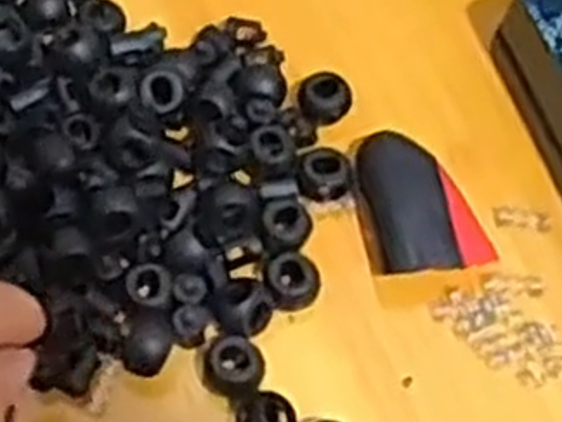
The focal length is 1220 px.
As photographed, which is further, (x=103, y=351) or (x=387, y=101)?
(x=387, y=101)

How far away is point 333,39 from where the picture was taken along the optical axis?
43.4 centimetres

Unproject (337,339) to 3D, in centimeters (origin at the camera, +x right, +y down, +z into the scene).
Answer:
(1.7, 3.8, 37.6)

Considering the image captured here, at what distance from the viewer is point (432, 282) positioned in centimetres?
38.5

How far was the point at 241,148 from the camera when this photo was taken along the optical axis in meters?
0.391

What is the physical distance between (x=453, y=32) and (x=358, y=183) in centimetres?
7.8

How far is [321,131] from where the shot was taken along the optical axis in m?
0.412

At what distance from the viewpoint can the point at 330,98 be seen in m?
0.409

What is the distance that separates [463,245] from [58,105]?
0.136m

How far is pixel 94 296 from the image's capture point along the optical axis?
0.366 m

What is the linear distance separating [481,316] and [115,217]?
4.51 inches

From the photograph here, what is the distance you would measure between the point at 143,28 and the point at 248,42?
3.7cm

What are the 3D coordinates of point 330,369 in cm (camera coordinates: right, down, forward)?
(1.4, 4.6, 37.0)

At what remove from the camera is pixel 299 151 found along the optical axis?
39.9 centimetres

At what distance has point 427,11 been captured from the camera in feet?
1.447

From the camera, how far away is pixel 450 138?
1.370 ft

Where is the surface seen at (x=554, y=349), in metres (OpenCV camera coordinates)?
(0.079, 0.040, 0.375)

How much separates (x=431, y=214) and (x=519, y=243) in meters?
0.033

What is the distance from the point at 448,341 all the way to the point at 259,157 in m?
0.081

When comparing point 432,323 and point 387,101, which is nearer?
point 432,323
